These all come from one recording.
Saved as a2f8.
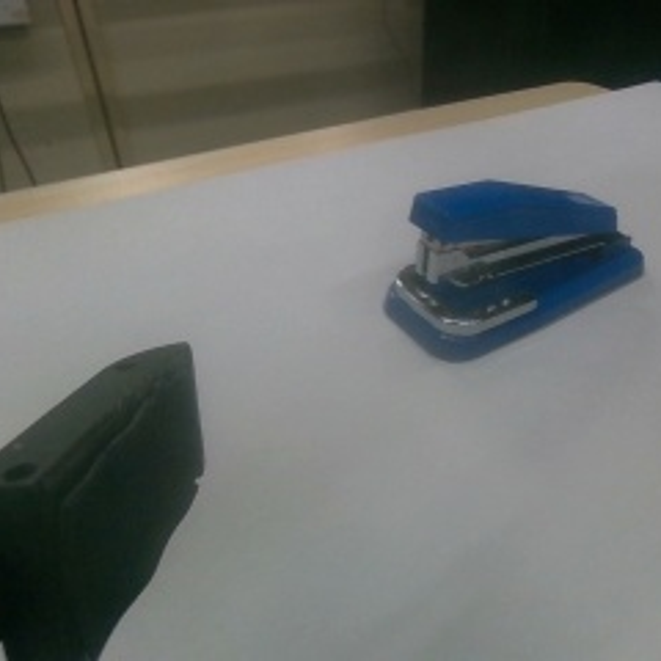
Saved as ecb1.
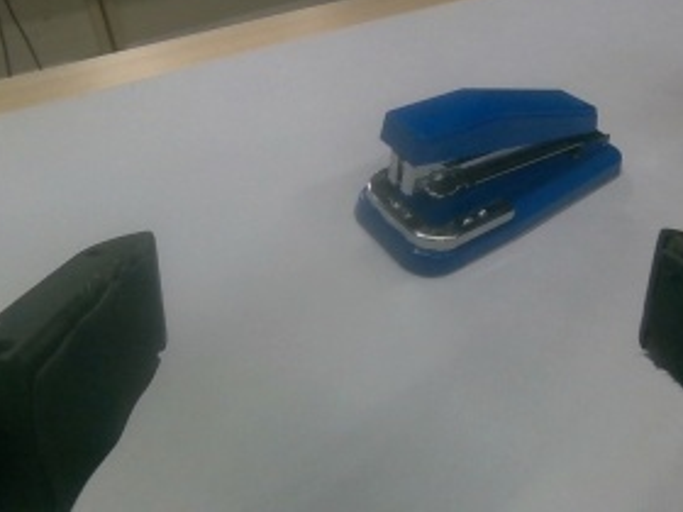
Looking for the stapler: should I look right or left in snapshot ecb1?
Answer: right
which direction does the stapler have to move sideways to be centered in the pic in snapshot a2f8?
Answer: left
